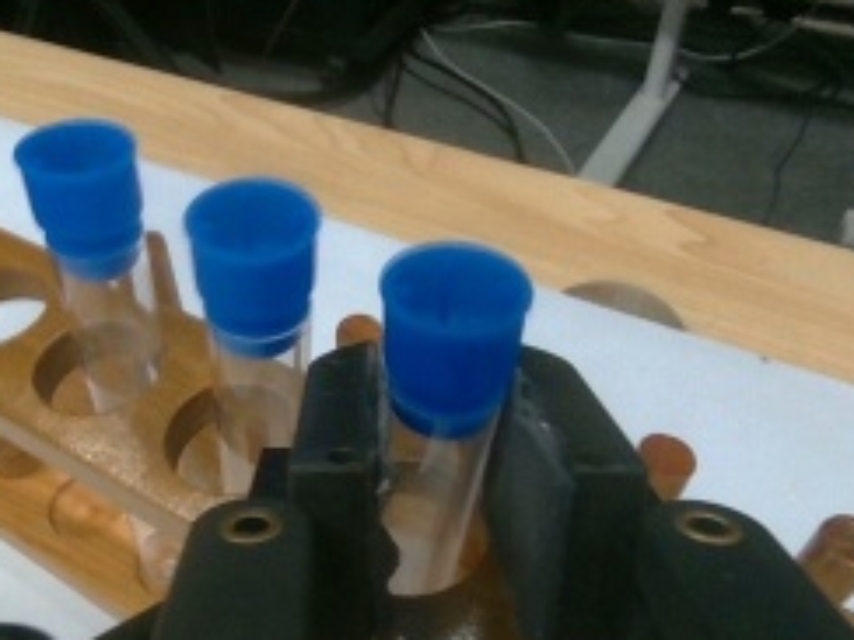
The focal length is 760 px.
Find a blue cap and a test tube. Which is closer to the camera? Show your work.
Blue cap: at (456, 288), depth ≈ 7.1 cm
Test tube: at (253, 218), depth ≈ 9.2 cm
Compare the depths: 7.1 < 9.2
Closer to the camera: blue cap
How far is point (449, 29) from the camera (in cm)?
181.8
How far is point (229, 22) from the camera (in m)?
1.444
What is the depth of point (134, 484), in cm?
11.4
